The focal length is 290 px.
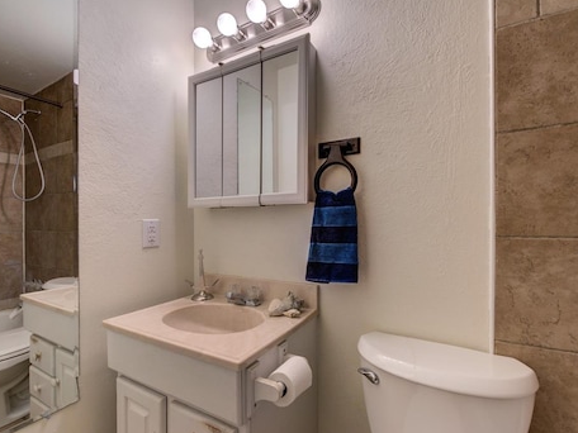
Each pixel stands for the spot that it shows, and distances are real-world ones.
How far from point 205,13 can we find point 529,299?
1.84 meters

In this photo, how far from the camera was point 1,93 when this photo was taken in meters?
0.92

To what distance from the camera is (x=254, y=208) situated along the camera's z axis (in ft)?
4.38

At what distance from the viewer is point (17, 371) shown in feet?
3.10

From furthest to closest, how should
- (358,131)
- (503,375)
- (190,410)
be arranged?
(358,131) > (190,410) > (503,375)

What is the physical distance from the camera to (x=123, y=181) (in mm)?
1228

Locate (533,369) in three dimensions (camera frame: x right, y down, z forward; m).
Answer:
(0.70, 0.44, 0.84)

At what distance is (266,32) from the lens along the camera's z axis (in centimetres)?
126

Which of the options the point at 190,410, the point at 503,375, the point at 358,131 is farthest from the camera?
the point at 358,131

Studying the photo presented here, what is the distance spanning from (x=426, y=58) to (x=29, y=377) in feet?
5.67

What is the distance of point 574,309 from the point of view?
2.60 feet

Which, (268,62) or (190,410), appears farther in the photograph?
(268,62)

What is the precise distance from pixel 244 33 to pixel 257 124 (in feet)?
1.40

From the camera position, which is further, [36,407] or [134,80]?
[134,80]

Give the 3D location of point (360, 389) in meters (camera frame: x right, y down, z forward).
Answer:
(0.27, 0.66, 1.10)

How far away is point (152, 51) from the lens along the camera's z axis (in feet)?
4.42

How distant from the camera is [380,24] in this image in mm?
1077

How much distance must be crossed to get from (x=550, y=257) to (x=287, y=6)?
126 centimetres

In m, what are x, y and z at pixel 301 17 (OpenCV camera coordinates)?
(0.05, -0.81, 1.18)

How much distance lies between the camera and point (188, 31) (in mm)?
1526

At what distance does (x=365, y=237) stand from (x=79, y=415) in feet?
4.21

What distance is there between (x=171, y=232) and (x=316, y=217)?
762mm
